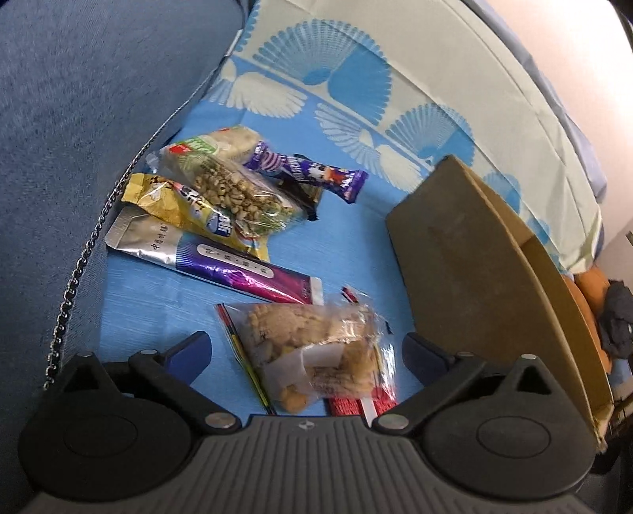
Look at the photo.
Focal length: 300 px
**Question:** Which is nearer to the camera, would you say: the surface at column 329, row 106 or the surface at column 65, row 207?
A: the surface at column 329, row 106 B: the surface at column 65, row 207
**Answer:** B: the surface at column 65, row 207

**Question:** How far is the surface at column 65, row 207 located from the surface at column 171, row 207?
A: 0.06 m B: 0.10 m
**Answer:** B: 0.10 m

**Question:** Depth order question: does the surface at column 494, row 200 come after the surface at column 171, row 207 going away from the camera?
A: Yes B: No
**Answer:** A: Yes

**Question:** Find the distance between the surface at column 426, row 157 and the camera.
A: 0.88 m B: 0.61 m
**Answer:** B: 0.61 m

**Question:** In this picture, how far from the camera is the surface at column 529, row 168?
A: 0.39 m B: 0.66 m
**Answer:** B: 0.66 m

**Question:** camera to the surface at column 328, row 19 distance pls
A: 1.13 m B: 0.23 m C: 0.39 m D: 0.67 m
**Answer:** C: 0.39 m

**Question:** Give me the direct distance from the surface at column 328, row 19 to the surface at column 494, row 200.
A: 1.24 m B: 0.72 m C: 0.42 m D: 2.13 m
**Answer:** C: 0.42 m

